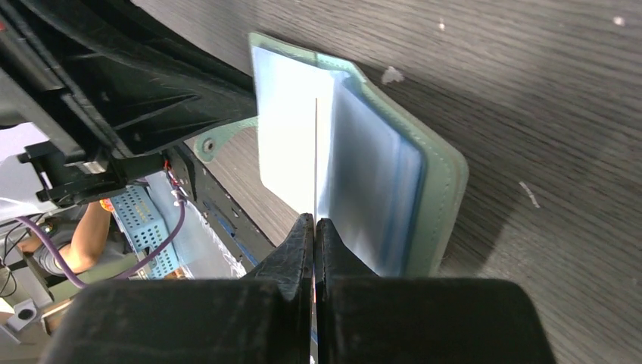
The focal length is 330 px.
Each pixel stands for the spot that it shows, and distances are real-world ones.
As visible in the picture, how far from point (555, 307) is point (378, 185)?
75mm

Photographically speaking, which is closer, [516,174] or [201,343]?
[201,343]

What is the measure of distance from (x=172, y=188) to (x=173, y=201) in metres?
0.040

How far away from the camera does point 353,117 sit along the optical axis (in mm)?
136

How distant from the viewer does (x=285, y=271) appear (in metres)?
0.081

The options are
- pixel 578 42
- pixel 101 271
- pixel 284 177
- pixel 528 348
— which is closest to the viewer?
pixel 528 348

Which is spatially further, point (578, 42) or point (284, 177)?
point (284, 177)

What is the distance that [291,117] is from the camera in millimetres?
180

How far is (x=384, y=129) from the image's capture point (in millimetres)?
121

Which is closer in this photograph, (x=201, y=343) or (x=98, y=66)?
(x=201, y=343)

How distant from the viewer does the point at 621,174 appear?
85 millimetres

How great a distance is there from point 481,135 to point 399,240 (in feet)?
0.158

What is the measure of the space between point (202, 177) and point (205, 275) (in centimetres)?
30.5

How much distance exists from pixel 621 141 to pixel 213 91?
6.93 inches

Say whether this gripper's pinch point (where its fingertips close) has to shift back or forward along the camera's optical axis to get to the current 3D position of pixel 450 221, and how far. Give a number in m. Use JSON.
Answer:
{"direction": "back", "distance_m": 0.030}

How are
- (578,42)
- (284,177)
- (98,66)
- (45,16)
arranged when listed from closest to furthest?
1. (578,42)
2. (45,16)
3. (98,66)
4. (284,177)

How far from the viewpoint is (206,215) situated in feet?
1.400

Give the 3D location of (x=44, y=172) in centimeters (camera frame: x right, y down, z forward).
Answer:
(-31.7, -1.2, 36.8)

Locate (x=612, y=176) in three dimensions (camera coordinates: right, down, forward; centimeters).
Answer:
(7.7, -0.2, 8.7)

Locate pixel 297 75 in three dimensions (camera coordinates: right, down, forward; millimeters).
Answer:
(-13, -54, 165)

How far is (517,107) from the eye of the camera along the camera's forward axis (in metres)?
0.098

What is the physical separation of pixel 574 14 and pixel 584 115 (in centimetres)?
2.6

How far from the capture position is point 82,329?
30 millimetres

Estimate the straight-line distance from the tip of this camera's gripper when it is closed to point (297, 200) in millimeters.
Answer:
60

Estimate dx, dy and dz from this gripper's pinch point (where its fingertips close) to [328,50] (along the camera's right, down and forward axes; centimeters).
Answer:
(0.6, -7.8, 0.1)

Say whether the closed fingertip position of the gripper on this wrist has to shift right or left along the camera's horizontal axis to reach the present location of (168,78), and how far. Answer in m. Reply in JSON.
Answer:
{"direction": "left", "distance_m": 0.078}

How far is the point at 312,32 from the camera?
0.154 m
